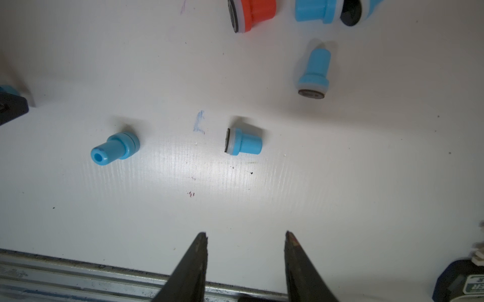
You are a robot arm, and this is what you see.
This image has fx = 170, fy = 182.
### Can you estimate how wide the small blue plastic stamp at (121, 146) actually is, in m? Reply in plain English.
A grasp on the small blue plastic stamp at (121, 146) requires a jaw opening of about 0.024 metres.

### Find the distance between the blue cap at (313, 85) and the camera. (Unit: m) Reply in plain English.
The scene depth at the blue cap at (313, 85) is 0.142 metres.

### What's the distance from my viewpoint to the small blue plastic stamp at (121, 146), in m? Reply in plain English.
Judging by eye, the small blue plastic stamp at (121, 146) is 0.171 metres from the camera.

